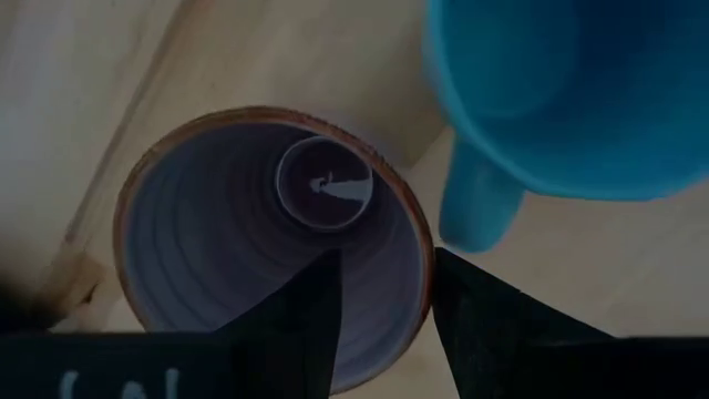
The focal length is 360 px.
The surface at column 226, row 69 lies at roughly 17.7 centimetres from the camera.
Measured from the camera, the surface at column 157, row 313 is 10.6 centimetres away.
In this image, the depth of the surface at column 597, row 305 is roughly 20.5 centimetres.
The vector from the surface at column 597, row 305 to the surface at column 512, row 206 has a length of 15.3 centimetres.
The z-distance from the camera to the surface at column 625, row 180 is 9.1 centimetres.
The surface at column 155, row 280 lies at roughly 10.7 centimetres from the camera.
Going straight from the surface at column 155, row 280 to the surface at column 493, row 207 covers 10.1 centimetres.
